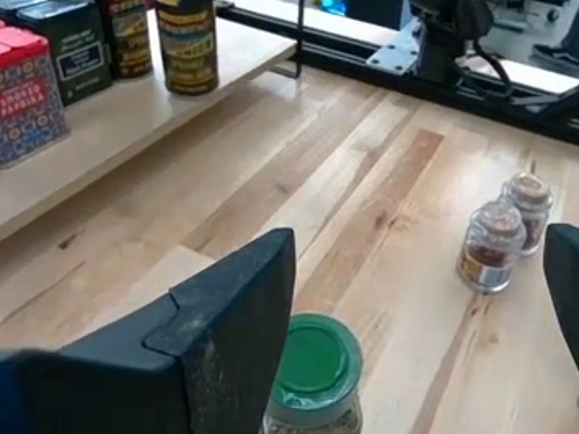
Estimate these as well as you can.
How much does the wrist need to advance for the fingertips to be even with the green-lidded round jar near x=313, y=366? 7.2 cm.
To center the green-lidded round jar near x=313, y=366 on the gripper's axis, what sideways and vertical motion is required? 3.1 cm left / 9.4 cm down.
